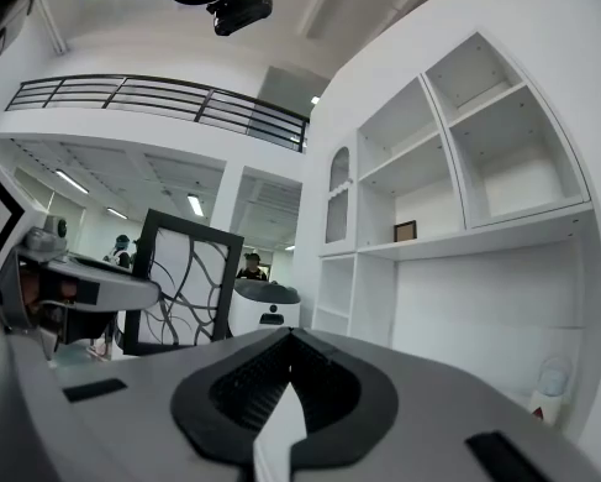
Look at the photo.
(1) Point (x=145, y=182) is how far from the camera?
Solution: Close to 273.4 centimeters.
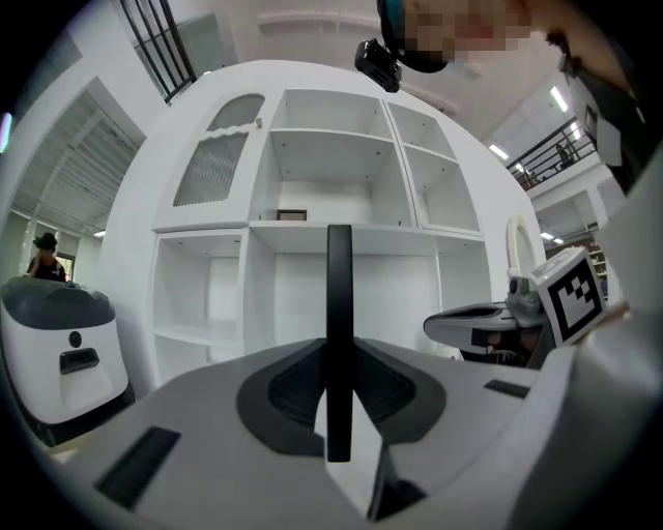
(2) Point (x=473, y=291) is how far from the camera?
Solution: Close to 43.7 centimeters.
